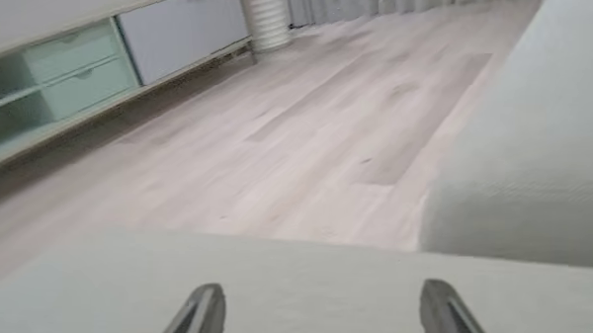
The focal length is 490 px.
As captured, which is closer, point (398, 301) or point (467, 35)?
point (398, 301)

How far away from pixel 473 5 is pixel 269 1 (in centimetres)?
133.1

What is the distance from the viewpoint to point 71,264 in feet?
1.560

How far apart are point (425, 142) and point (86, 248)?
3.770 ft

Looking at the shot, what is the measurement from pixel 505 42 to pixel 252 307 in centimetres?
230.4

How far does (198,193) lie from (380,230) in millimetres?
669

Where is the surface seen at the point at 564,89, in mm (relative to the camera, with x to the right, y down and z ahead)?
(326, -93, 601)

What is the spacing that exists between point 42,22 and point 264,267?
2428 mm

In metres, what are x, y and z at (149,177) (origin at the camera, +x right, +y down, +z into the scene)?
(-0.518, 0.042, 1.766)

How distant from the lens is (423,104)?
5.895ft

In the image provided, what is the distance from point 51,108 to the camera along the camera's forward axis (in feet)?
6.761

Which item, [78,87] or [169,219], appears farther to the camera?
[78,87]

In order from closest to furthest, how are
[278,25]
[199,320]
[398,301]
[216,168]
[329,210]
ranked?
[199,320] < [398,301] < [329,210] < [216,168] < [278,25]

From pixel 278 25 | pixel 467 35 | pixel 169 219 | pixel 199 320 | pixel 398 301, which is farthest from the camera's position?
pixel 278 25

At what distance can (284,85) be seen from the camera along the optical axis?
2.521 m

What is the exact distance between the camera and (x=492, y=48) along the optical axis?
88.93 inches

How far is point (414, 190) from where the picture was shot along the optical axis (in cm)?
122.3

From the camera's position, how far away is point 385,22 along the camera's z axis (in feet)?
11.488

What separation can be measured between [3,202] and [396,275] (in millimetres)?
1976

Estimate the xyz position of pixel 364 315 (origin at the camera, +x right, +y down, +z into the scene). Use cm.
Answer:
(4.2, 9.2, 29.0)

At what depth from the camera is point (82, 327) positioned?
1.153 feet

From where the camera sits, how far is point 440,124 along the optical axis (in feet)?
5.180
